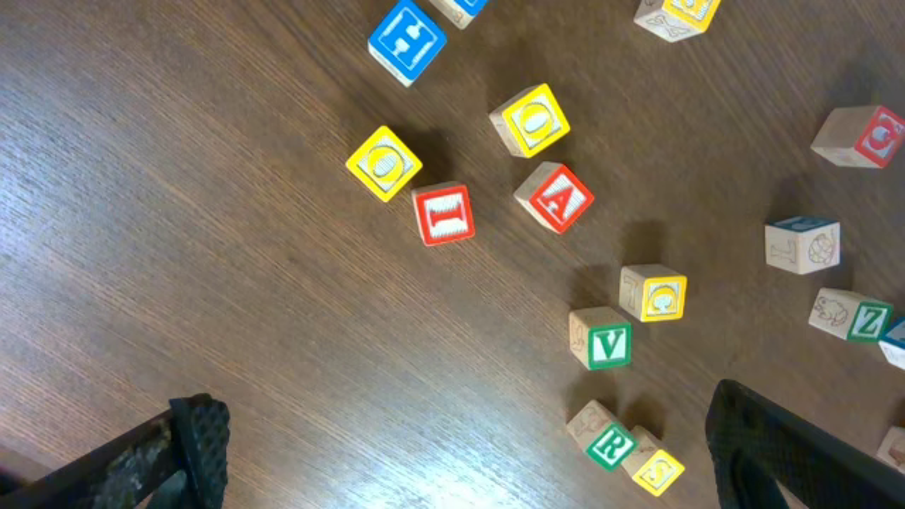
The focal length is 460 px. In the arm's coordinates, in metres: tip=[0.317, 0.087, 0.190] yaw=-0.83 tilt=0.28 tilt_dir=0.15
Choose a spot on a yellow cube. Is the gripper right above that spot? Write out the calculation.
Yellow cube: pixel (655, 468)
Going straight down, the gripper lands at: (401, 238)
Gap right in the picture ≈ 0.178 m
Gap up in the picture ≈ -0.168 m
Picture right, in the arm's axes = (cos(yaw), sin(yaw)) = (cos(-0.83), sin(-0.83)) = (0.675, -0.738)
Picture up, in the arm's axes = (-sin(yaw), cos(yaw)) = (0.738, 0.675)
Move = gap right · picture right + gap up · picture up = 0.178 · (0.675, -0.738) + (-0.168) · (0.738, 0.675) = (-0.004, -0.245) m
Goal = tip + move = (0.317, 0.087) + (-0.004, -0.245) = (0.313, -0.158) m
Length of the move = √((-0.004)² + (-0.245)²) = 0.245 m
Lined up (within 0.02 m)? 0.245 ≥ 0.02, so no
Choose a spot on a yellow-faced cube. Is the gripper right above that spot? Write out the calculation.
Yellow-faced cube: pixel (385, 164)
Going straight down, the gripper lands at: (401, 238)
Gap right in the picture ≈ -0.009 m
Gap up in the picture ≈ 0.046 m
Picture right, in the arm's axes = (cos(yaw), sin(yaw)) = (cos(-0.83), sin(-0.83)) = (0.675, -0.738)
Picture up, in the arm's axes = (-sin(yaw), cos(yaw)) = (0.738, 0.675)
Move = gap right · picture right + gap up · picture up = -0.009 · (0.675, -0.738) + 0.046 · (0.738, 0.675) = (0.028, 0.038) m
Goal = tip + move = (0.317, 0.087) + (0.028, 0.038) = (0.345, 0.125) m
Length of the move = √(0.028² + 0.038²) = 0.047 m
Lined up (within 0.02 m)? 0.047 ≥ 0.02, so no
